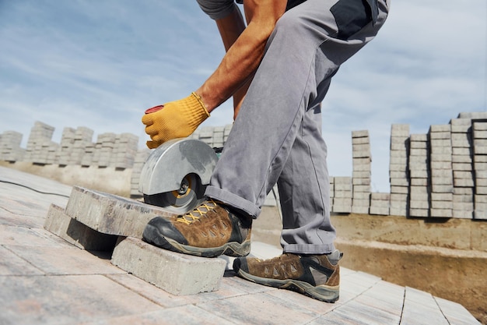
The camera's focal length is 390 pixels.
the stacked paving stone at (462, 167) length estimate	82.1 cm.
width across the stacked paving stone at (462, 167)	17.5 cm.
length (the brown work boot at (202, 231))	25.5 cm.
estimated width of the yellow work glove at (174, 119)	11.0 cm.
